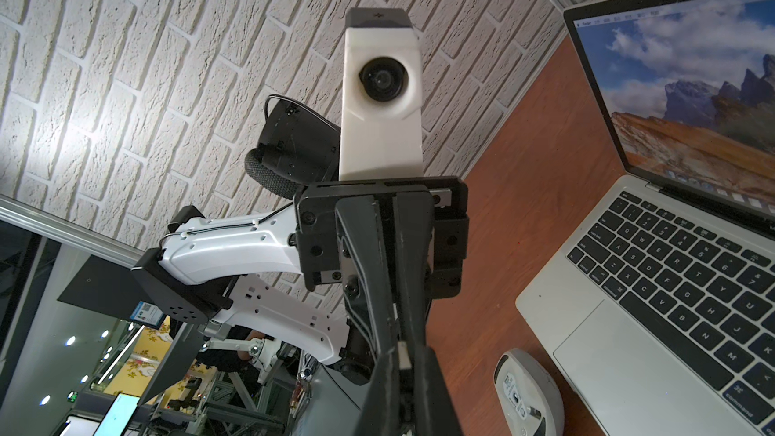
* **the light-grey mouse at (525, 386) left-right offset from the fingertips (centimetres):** right 12.3
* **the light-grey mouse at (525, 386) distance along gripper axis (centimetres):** 13.4
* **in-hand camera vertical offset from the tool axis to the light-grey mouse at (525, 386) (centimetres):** down 21.4
